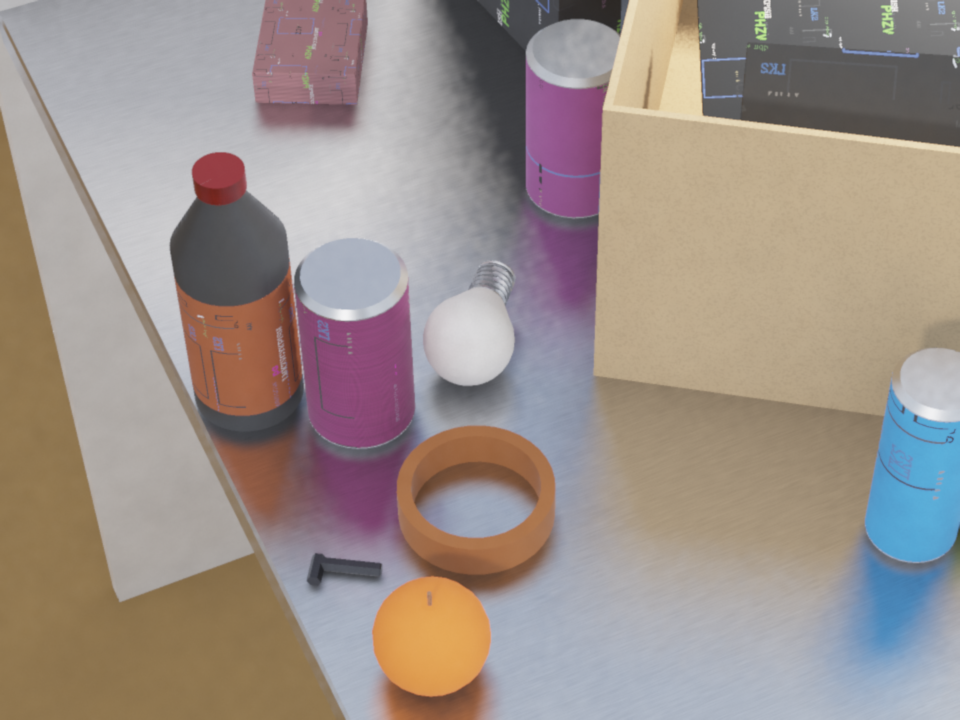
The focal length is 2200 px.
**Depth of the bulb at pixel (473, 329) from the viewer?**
I'd estimate 1.33 m.

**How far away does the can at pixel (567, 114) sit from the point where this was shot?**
Approximately 1.39 m.

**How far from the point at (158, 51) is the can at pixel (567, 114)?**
Around 0.35 m.

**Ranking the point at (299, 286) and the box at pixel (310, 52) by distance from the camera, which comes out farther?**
The box at pixel (310, 52) lies farther out.

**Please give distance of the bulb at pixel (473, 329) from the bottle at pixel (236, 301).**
About 0.15 m, straight-line.

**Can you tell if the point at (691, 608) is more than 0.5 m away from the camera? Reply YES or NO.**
YES

